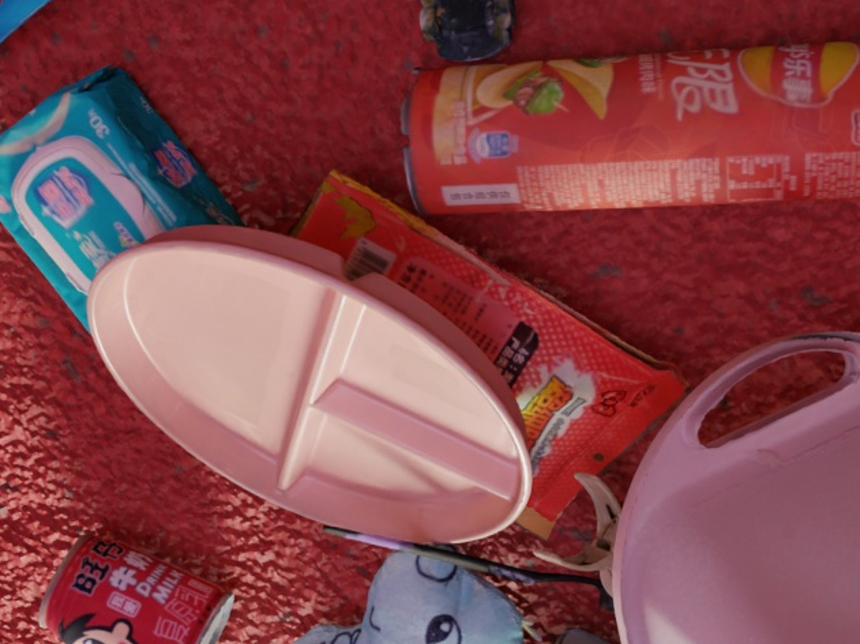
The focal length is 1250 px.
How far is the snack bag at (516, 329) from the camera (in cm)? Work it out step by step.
Edges: (327, 173), (619, 457)
True size: about 20.4 cm
Size in pixels = sqrt((619 - 327)^2 + (457 - 173)^2) = 407 px
Distance = focal length * true size / size in pixels = 1250 * 20.4 / 407 = 62.7 cm
